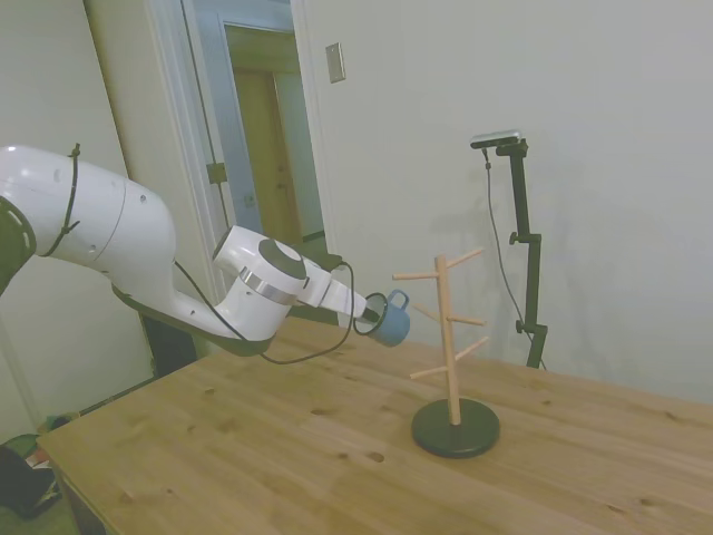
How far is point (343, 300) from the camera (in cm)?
74.5
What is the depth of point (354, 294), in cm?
75.3
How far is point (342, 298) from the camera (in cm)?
74.4
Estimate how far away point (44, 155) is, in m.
0.435
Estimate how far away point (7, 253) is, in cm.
36.6
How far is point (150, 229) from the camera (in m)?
0.493
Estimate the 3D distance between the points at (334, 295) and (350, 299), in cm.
2.8
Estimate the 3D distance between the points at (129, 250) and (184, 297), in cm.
14.4
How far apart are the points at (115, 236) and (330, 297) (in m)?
0.356
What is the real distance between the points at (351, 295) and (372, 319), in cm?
15.4
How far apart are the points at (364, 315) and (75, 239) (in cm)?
53.7
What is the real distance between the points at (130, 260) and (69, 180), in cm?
10.2
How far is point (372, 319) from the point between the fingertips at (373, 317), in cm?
1.2
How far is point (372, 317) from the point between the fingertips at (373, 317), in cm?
1.3
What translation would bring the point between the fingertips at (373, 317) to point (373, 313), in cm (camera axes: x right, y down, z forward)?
0.0, -0.8, -1.2
